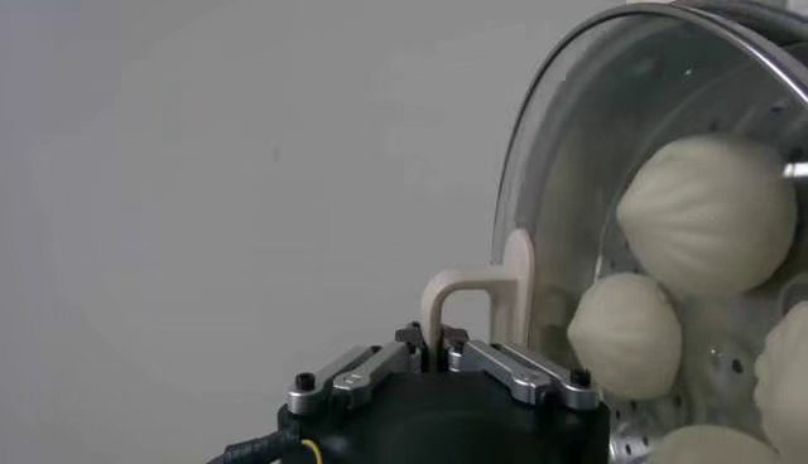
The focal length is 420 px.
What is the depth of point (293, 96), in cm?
48.5
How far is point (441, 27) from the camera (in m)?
0.471
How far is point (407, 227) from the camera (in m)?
0.498
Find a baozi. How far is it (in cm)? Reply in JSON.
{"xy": [624, 332], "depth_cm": 23.7}
